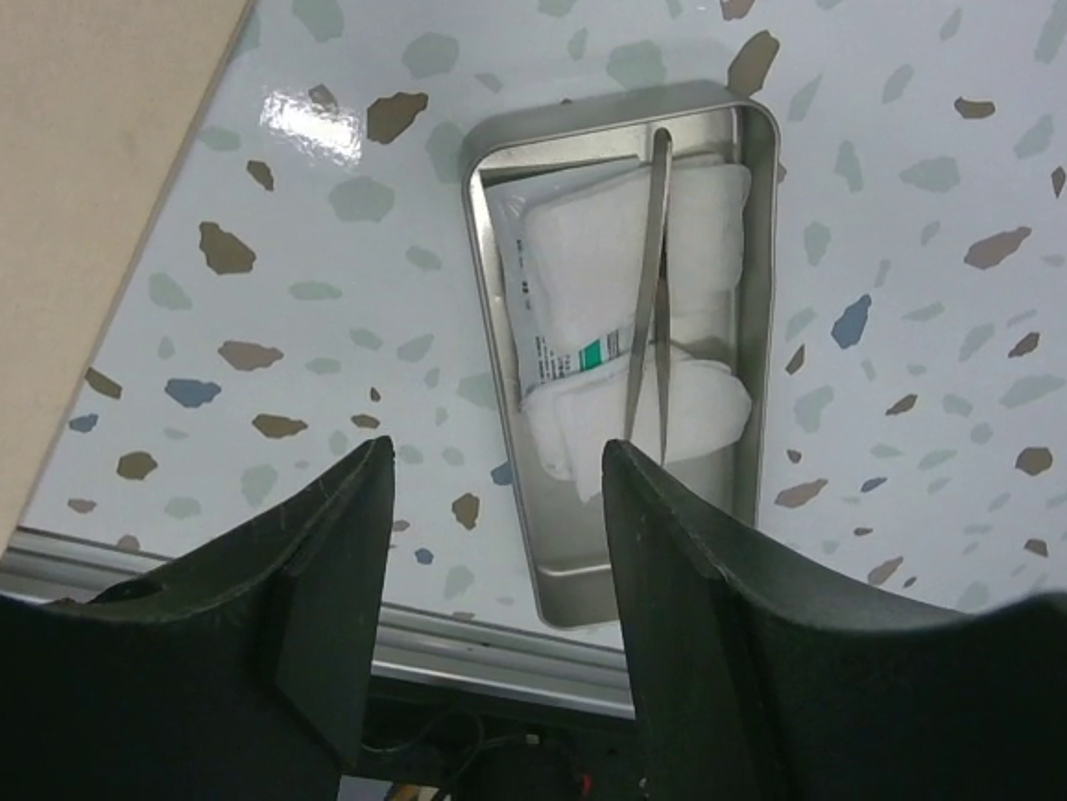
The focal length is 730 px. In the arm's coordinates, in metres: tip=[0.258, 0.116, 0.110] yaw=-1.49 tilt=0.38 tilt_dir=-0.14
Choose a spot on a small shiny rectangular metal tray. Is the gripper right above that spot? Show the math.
Small shiny rectangular metal tray: at (707, 119)
Where the gripper would land: (473, 275)
Gap right in the image ≈ 0.071 m
Gap up in the image ≈ 0.048 m
Image right, in the arm's axes = (cos(yaw), sin(yaw)) = (cos(-1.49), sin(-1.49)) = (0.081, -0.997)
Image up, in the arm's axes = (-sin(yaw), cos(yaw)) = (0.997, 0.081)
Move = gap right × image right + gap up × image up = 0.071 × (0.081, -0.997) + 0.048 × (0.997, 0.081) = (0.054, -0.067) m
New position = tip + move = (0.258, 0.116) + (0.054, -0.067) = (0.312, 0.049) m
Length of the move = √(0.054² + (-0.067)²) = 0.086 m
Lined up (within 0.02 m)? 0.086 ≥ 0.02, so no
